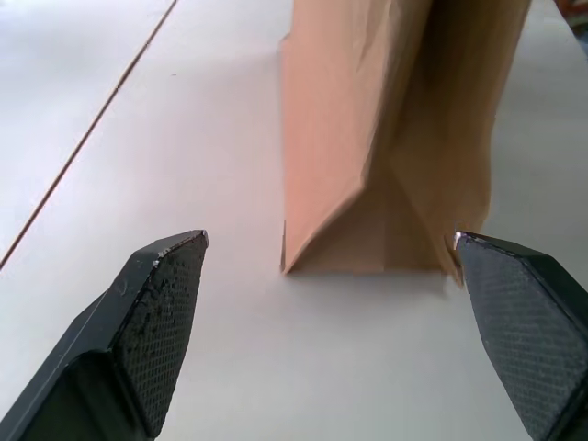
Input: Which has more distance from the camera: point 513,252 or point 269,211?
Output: Point 269,211
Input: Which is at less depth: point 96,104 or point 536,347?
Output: Point 536,347
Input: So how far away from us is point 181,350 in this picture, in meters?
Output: 0.079 m
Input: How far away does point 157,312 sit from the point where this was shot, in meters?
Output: 0.068 m
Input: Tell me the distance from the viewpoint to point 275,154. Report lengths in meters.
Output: 0.225 m
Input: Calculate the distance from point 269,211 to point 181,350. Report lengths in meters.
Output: 0.125 m
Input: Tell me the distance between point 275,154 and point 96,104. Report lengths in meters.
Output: 0.129 m
